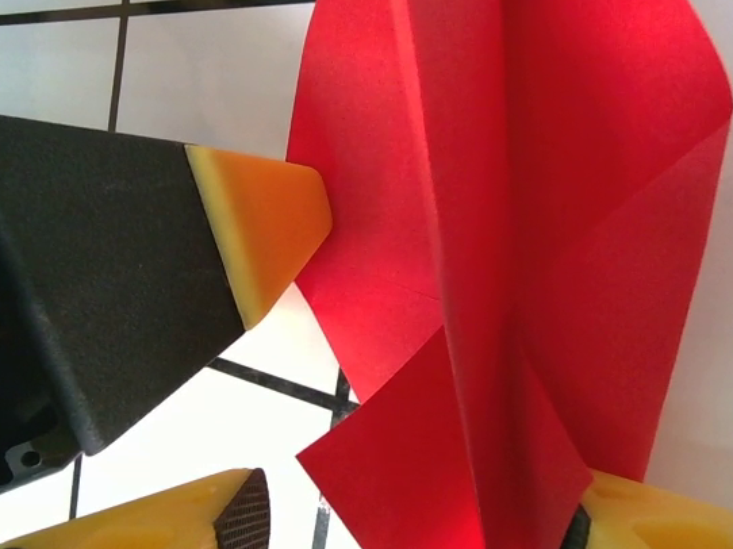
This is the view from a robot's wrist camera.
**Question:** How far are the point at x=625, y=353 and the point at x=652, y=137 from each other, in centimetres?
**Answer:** 4.0 centimetres

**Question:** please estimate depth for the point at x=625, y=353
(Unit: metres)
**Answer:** 0.100 metres

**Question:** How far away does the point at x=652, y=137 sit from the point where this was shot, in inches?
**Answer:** 3.8 inches

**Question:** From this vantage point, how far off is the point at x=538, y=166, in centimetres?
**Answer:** 10.6 centimetres

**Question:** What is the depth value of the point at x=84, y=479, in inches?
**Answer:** 7.2 inches

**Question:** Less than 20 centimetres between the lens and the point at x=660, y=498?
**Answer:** yep

